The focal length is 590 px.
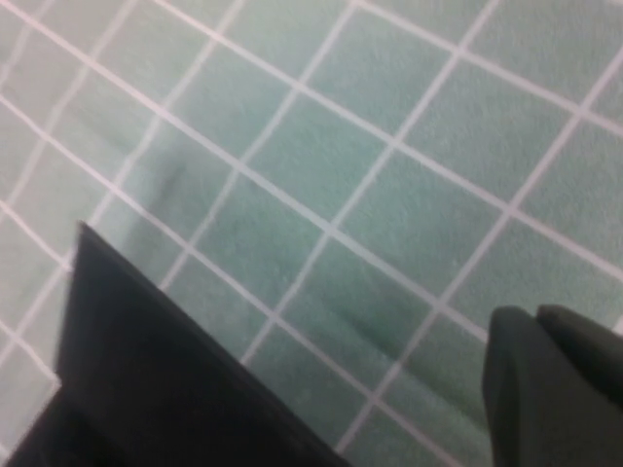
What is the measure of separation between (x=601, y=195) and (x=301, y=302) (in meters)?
0.117

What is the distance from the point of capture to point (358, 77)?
9.89 inches

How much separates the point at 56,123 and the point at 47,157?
0.061 ft

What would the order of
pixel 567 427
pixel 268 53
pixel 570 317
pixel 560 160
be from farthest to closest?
pixel 268 53 > pixel 560 160 > pixel 570 317 > pixel 567 427

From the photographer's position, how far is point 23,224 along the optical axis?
0.301 m

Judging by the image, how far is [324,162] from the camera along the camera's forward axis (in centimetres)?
24.8

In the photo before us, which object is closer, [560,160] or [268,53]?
[560,160]

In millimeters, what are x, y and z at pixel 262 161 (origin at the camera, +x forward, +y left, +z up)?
(259, 21, 37)

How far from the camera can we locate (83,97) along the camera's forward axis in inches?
12.03

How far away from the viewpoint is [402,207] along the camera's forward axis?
232 millimetres

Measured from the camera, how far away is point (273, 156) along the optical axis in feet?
0.847

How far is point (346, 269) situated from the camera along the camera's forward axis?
0.235 meters

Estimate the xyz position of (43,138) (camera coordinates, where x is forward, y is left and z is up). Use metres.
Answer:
(0.309, 0.138, 0.056)

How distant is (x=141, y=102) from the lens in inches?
11.47

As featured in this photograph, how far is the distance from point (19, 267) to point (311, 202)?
0.156 meters

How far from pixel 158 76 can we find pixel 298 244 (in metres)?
0.118

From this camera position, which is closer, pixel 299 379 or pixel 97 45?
pixel 299 379

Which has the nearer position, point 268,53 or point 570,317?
point 570,317

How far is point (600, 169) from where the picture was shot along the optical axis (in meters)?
0.210

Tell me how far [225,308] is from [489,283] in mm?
108

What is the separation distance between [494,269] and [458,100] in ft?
0.225

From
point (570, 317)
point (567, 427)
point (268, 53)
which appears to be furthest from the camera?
point (268, 53)

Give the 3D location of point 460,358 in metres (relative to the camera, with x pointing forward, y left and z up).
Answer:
(0.212, -0.054, -0.040)
